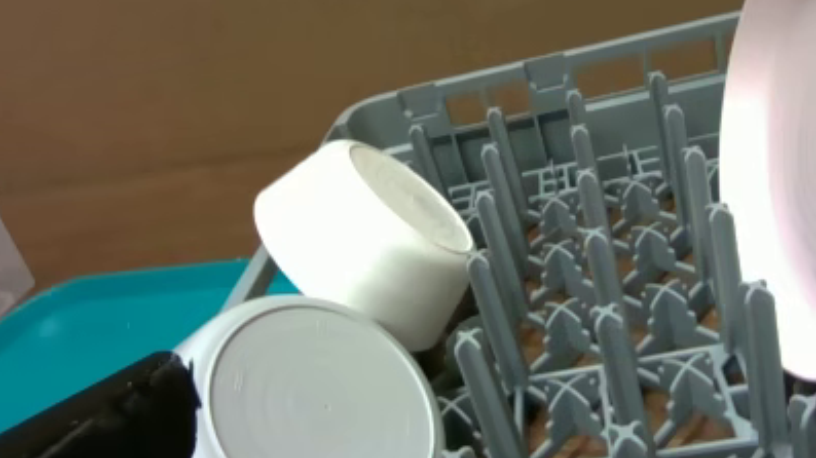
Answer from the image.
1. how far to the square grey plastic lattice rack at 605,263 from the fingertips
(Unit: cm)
I'd put it at 26.0 cm.
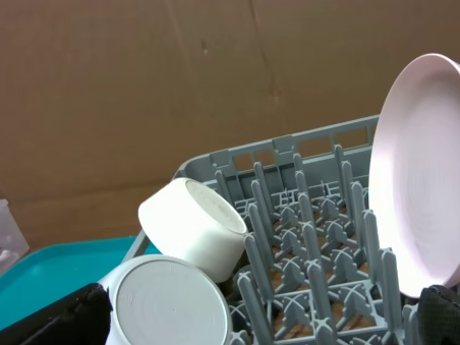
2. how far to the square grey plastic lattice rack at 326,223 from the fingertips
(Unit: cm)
I'd put it at 30.4 cm.
